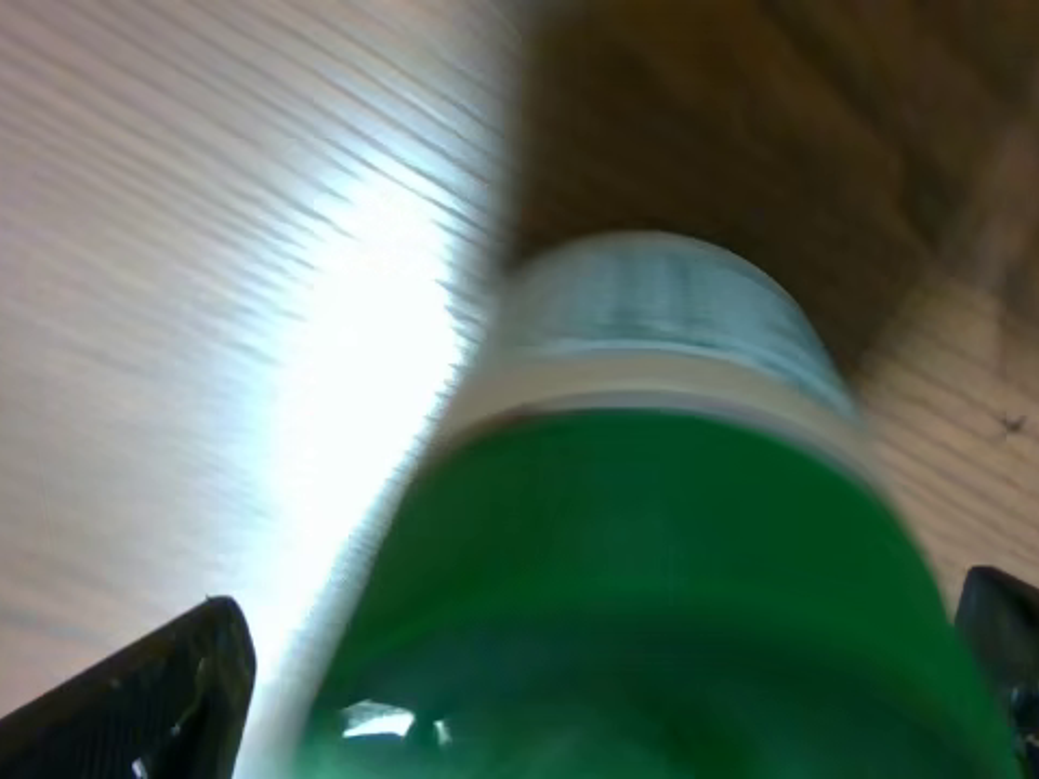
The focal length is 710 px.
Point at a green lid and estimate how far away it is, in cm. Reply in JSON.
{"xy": [617, 537], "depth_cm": 6.7}
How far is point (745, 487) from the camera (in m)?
0.075
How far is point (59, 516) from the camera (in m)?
0.164
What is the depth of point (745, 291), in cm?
11.3
